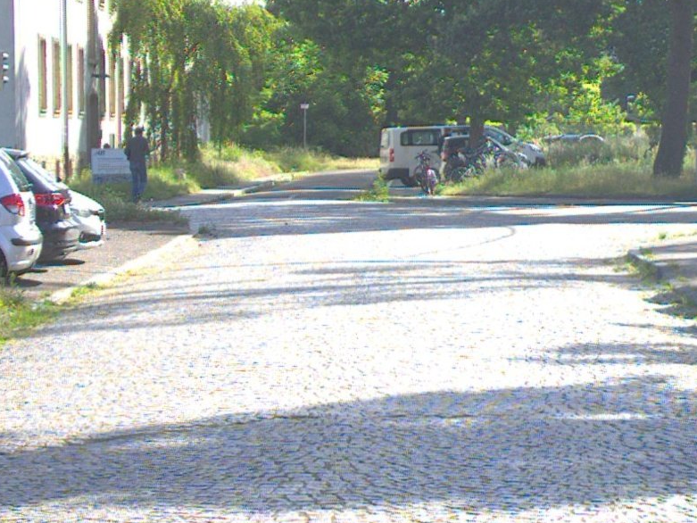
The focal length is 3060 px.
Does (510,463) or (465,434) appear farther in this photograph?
(465,434)

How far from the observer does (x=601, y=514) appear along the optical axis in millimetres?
12261

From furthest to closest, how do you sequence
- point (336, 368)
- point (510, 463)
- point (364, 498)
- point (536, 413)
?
point (336, 368) → point (536, 413) → point (510, 463) → point (364, 498)

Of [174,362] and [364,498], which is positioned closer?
[364,498]

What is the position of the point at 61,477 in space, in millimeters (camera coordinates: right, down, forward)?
(-1276, 956, 13678)

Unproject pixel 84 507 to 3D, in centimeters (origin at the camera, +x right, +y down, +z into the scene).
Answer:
(-108, 100, 1261)

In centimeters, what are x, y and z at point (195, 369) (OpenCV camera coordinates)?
(-97, 68, 1958)

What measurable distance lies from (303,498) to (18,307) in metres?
13.8

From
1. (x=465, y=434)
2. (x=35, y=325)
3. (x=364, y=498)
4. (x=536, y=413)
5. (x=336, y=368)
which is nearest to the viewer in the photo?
(x=364, y=498)

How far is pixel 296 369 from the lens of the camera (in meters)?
19.4

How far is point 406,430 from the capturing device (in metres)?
15.6

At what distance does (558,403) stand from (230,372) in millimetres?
2840

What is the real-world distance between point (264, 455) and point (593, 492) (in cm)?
190

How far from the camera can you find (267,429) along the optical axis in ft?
52.3

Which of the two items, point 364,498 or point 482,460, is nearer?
point 364,498

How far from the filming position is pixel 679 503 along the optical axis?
499 inches

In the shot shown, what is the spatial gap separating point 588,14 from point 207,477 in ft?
202

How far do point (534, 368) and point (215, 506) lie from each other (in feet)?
24.3

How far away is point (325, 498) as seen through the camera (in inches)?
501

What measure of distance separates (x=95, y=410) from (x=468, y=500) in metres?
4.84

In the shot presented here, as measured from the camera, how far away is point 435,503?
1255cm

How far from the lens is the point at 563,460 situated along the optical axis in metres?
14.2

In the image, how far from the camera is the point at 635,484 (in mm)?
13343
